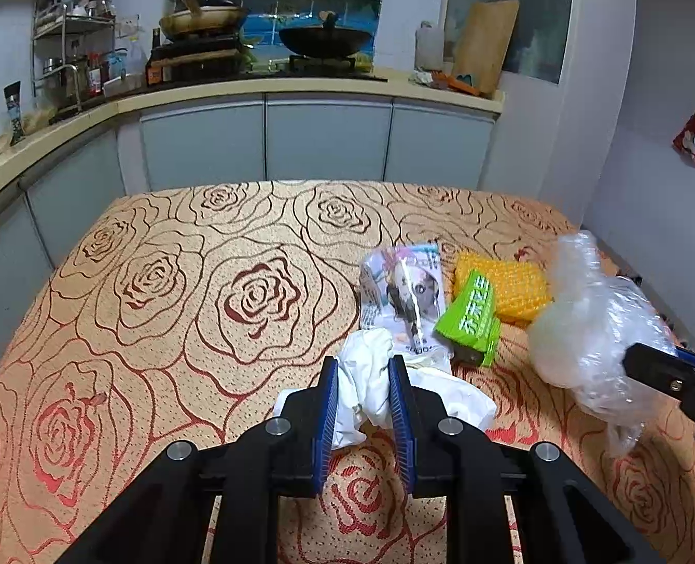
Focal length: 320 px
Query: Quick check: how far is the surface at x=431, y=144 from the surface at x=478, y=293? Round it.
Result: 88 cm
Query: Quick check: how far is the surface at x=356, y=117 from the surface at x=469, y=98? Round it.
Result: 38 cm
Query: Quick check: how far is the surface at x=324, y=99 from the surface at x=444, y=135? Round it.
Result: 40 cm
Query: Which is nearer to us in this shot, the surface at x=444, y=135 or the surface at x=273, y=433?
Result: the surface at x=273, y=433
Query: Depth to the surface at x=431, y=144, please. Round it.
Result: 93 cm
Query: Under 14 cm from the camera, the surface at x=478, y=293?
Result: no
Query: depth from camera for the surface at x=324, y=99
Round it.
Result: 78 cm
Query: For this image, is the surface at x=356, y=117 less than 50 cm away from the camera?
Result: no
